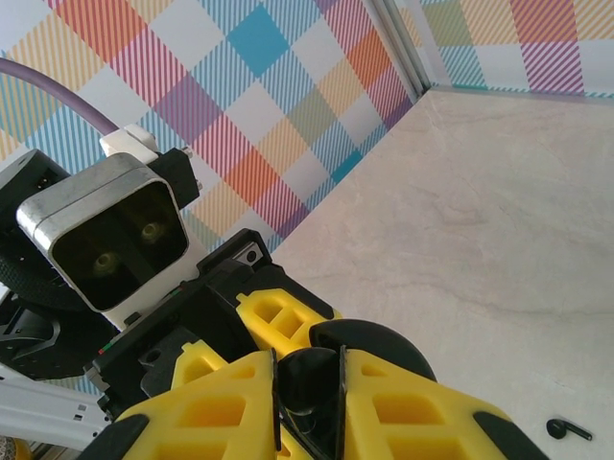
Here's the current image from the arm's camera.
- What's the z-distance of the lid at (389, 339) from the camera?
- 11.0 cm.
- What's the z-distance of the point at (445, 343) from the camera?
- 45.1 cm.
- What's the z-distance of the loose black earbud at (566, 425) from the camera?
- 33.9 cm.
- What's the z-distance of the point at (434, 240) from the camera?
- 55.6 cm.
